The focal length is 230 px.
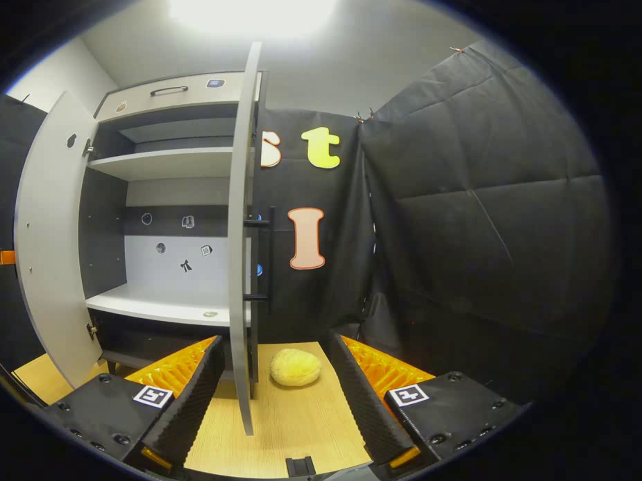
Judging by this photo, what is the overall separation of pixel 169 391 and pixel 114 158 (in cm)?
62.2

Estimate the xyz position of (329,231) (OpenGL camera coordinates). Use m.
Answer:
(0.044, 0.053, -1.119)

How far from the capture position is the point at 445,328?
2.026ft

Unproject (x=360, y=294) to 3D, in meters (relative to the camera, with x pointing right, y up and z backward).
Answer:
(0.212, -0.311, -1.114)

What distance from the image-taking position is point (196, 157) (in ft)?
1.460

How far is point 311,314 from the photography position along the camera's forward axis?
1.101m

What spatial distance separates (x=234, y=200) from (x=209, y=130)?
59.2 centimetres

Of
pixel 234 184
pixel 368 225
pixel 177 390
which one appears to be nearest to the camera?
pixel 177 390

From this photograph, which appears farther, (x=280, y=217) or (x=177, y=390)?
(x=280, y=217)

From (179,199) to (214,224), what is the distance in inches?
6.56

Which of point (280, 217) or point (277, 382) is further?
point (280, 217)

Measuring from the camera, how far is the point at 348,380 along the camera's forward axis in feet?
0.339

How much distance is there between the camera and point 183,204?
66.2 centimetres

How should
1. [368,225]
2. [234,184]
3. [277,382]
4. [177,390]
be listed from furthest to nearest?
[368,225] → [277,382] → [234,184] → [177,390]

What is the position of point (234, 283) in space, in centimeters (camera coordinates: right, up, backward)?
(-8.6, -4.9, -20.7)

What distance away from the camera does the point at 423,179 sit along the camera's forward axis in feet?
2.439

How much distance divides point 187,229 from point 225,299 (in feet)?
1.028

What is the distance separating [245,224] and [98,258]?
2.003ft

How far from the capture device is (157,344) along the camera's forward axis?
516 mm

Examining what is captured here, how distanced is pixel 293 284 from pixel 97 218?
90.1cm

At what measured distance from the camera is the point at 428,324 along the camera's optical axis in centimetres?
70.2

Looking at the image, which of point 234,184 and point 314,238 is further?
point 314,238

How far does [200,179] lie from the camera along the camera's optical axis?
26.52 inches
